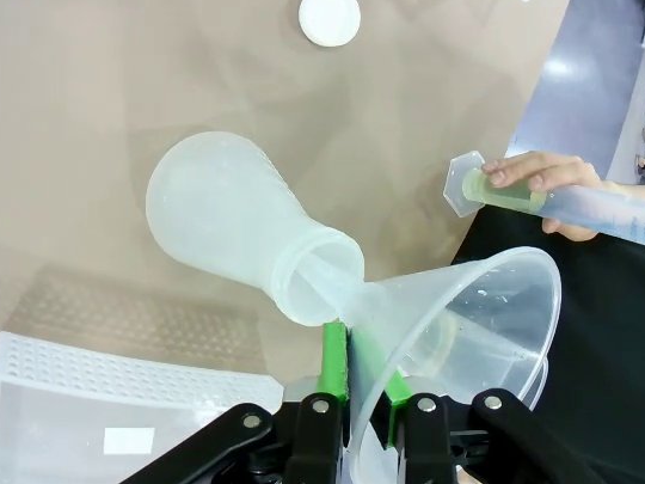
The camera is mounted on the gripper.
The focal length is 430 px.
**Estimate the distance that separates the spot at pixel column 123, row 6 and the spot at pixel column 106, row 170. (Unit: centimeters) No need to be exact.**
roughly 12 centimetres

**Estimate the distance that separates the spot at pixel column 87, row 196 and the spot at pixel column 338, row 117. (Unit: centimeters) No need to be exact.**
roughly 22 centimetres

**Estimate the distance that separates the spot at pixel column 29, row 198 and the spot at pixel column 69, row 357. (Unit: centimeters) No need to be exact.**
roughly 12 centimetres

